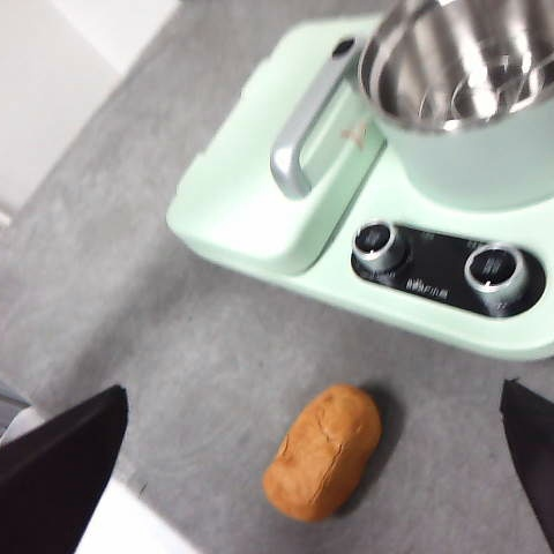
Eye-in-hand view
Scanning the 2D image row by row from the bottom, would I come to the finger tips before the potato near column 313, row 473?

no

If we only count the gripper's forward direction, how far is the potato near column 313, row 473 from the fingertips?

154 millimeters

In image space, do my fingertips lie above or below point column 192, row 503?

above

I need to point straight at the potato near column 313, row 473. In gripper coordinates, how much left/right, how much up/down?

left by 1 millimeter; down by 161 millimeters

